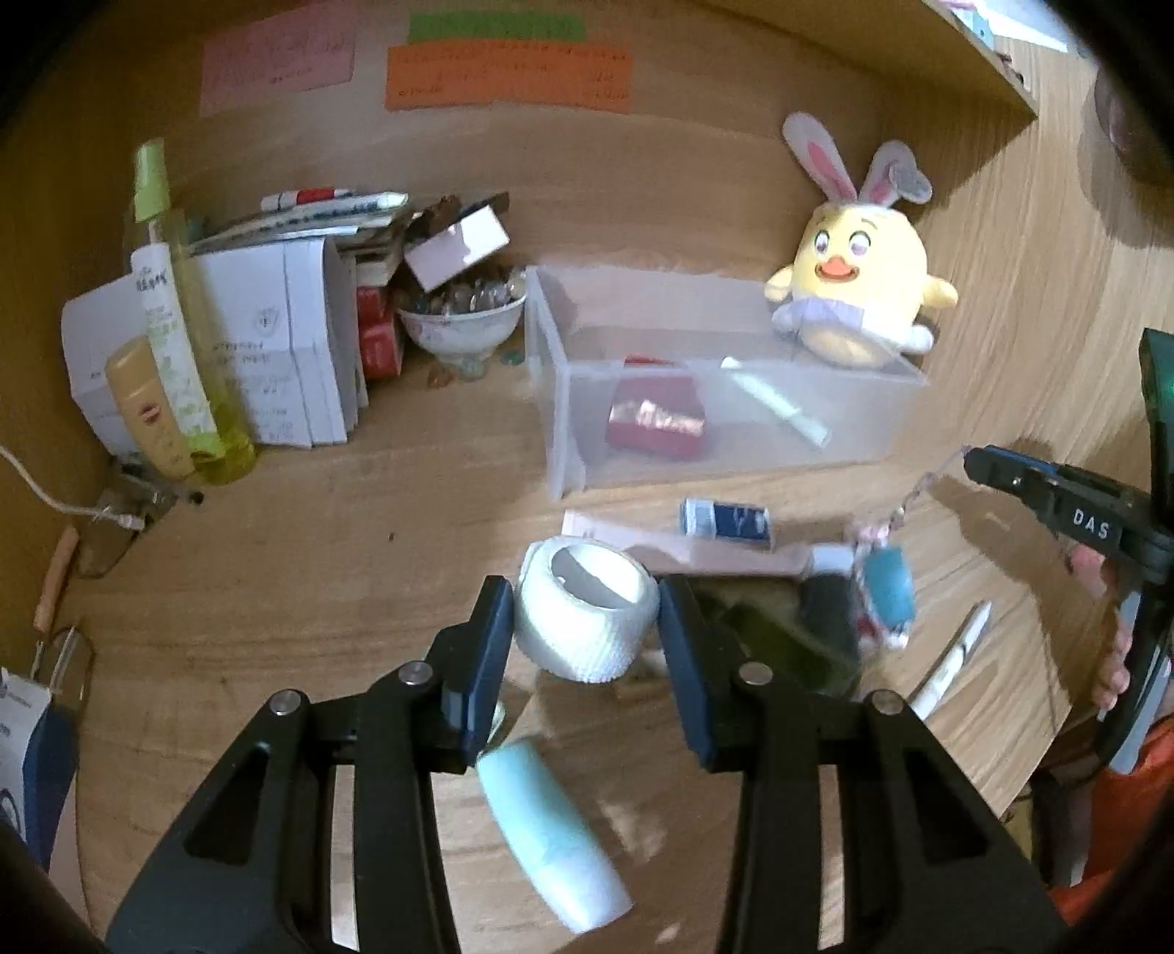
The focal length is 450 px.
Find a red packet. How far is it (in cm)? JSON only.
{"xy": [658, 415], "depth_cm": 21.7}
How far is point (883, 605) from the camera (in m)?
0.17
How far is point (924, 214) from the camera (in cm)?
32.4
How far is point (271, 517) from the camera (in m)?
0.21
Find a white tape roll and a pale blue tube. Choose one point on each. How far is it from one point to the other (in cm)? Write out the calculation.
White tape roll: pixel (569, 627), depth ≈ 10.1 cm
Pale blue tube: pixel (552, 842), depth ≈ 10.3 cm
Offset across the image ≈ 7.6 cm
Depth offset = 10.3 - 10.1 = 0.2 cm
Distance = √(offset across the image² + depth offset²) = √(7.6² + 0.2²) = 7.6 cm
